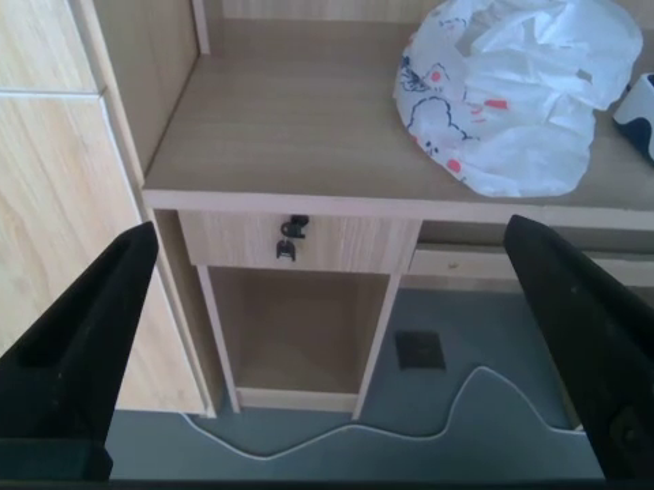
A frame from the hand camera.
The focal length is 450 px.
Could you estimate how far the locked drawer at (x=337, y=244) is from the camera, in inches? roughly 21.1 in
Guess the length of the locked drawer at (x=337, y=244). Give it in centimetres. roughly 27.1 cm
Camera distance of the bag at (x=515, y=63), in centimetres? roughly 39.2 cm
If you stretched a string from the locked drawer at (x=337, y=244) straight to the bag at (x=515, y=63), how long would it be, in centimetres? roughly 25.4 cm
